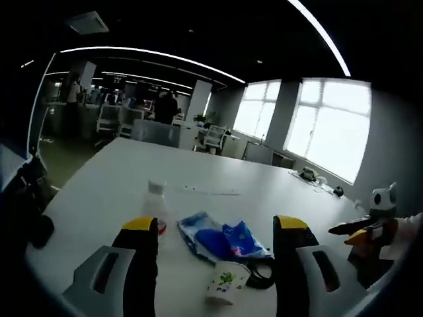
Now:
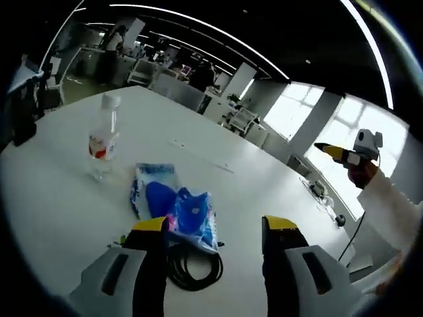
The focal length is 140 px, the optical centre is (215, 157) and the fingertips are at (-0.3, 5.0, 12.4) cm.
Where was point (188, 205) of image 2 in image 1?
[234, 235]
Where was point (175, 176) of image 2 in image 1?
[210, 218]
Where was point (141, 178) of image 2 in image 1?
[189, 232]
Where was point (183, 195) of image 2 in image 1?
[227, 230]
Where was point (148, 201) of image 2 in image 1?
[205, 246]
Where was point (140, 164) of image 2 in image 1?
[181, 221]
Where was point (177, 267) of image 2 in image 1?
[252, 277]
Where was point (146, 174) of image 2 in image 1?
[189, 227]
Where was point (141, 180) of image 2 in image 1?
[189, 234]
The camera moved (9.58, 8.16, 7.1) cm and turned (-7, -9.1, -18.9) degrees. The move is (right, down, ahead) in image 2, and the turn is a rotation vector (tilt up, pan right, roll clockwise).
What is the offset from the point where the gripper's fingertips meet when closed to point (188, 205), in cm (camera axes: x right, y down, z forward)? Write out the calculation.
In image 1: (234, 235)
Lens distortion: significant, but it mostly cancels in the depth
Without the rotation = (234, 235) rotated by (7, 9.1, 18.9) degrees = (232, 221)
Parallax in x = 232 - 188 = 44 px
Pixels from centre = 232 - 215 = 17 px
Depth = (focal length * move right - pixels from centre * move ahead) / parallax = (140 * 9.58 - 17 * 7.1) / 44 = (1341.2 - 120.7) / 44 = 1220.5 / 44 = 27.7 cm
Right of the camera: about -5.8 cm
Down from the camera: about 10.2 cm
Offset = (right, down, depth) - fingertips = (-5.8, 10.2, 27.7) - (-0.3, 5.0, 12.4) = (-5.5, 5.2, 15.3) cm
Between the fingers? no
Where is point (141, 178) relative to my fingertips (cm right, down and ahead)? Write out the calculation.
In image 1: (189, 232)
Lens distortion: significant, but it mostly cancels in the depth
Without the rotation = (189, 232) rotated by (7, 9.1, 18.9) degrees = (194, 202)
Parallax in x = 194 - 141 = 53 px
Pixels from centre = 194 - 215 = -21 px
Depth = (focal length * move right - pixels from centre * move ahead) / parallax = (140 * 9.58 - (-21) * 7.1) / 53 = (1341.2 - (-149.1)) / 53 = 1490.3 / 53 = 28.1 cm
Right of the camera: about -16.6 cm
Down from the camera: about 4.9 cm
Offset = (right, down, depth) - fingertips = (-16.6, 4.9, 28.1) - (-0.3, 5.0, 12.4) = (-16.3, -0.1, 15.7) cm
Between the fingers? no
